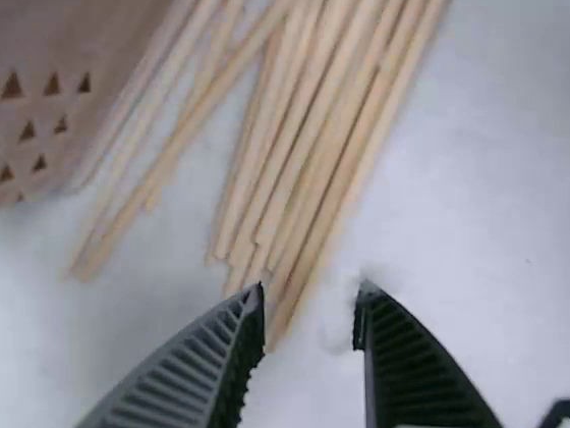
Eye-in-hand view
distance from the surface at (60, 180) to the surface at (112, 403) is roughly 10.6 cm
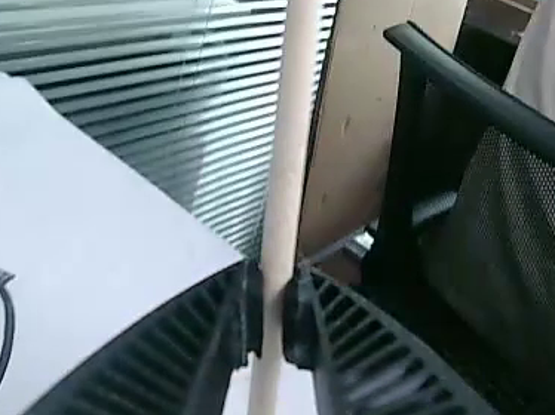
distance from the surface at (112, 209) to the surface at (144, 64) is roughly 30.7 cm
